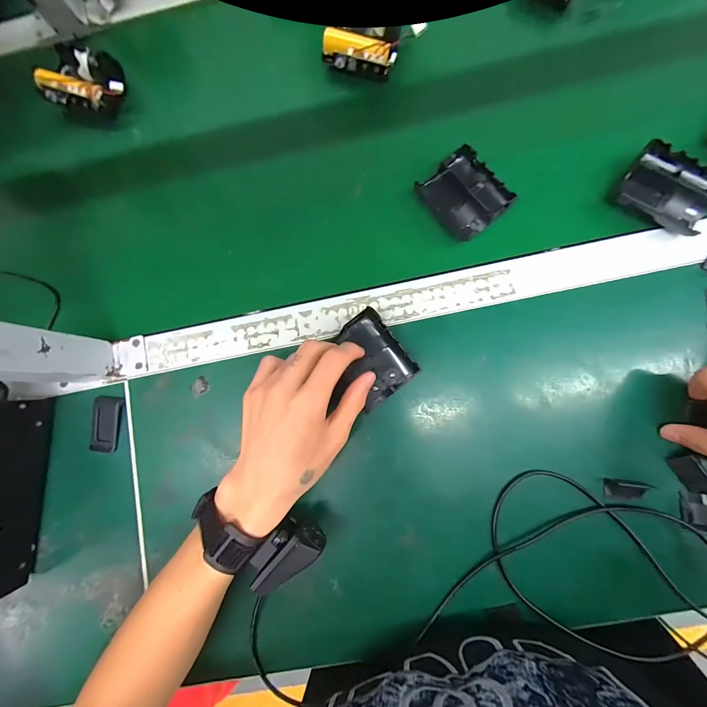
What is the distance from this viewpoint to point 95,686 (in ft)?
0.761

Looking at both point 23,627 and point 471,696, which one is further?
point 23,627

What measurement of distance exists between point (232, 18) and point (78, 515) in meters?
0.924

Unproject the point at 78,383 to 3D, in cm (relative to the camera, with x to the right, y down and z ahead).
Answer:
(-29.6, 3.3, 33.3)

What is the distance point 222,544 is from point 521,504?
273 millimetres

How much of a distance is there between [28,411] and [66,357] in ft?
0.280

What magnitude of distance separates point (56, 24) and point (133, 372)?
43.6 cm

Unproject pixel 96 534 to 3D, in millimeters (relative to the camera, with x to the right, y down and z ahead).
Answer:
(-257, 181, 309)

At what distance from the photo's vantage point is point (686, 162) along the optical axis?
0.960 feet

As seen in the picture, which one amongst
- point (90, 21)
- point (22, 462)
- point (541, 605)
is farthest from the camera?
point (90, 21)

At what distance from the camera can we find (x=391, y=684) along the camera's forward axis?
222 millimetres

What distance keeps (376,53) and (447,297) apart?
26.9 cm

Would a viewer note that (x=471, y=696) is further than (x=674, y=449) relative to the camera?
No

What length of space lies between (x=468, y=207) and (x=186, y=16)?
0.704m

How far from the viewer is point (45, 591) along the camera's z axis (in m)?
0.310

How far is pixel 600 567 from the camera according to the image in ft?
0.895

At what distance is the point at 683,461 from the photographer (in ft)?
0.911

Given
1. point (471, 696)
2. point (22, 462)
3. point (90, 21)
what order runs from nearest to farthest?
point (471, 696)
point (22, 462)
point (90, 21)

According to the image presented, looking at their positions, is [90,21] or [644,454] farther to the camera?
[90,21]

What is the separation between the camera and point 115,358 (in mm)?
328

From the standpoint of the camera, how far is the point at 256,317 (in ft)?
1.087

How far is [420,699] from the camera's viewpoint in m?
0.207

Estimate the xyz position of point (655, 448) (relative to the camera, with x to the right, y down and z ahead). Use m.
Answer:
(0.279, 0.088, 0.285)
